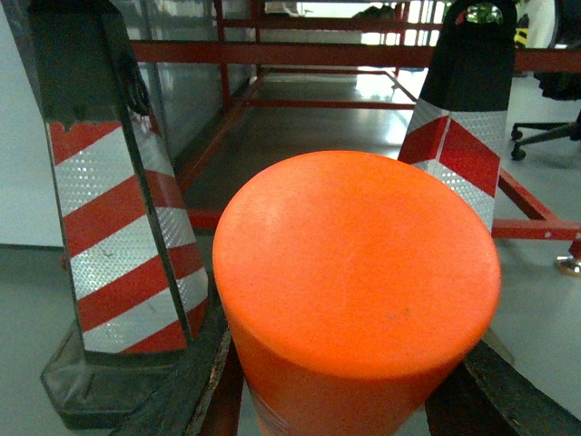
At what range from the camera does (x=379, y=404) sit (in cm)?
6.3

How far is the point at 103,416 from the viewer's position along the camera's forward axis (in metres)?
0.623

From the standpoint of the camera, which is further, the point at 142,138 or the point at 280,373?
the point at 142,138

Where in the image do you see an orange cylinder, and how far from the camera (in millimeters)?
[356,292], 59 millimeters

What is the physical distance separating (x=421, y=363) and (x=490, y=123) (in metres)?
0.585

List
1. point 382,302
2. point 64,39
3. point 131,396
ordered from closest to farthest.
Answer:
point 382,302 → point 64,39 → point 131,396

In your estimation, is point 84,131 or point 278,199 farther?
point 84,131

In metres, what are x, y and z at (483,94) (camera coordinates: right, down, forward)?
(0.266, -0.194, 0.527)

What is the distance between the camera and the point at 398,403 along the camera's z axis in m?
0.065

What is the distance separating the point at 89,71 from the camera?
0.463 meters

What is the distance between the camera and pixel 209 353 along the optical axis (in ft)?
0.245

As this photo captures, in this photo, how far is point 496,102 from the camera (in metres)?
0.534

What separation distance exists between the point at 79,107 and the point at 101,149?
0.058 m

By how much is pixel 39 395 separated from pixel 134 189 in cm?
48.8

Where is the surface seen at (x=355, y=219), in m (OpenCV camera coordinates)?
(0.010, -0.002, 0.063)

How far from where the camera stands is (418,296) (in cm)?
5.9

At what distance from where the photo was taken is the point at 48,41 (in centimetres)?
44.6
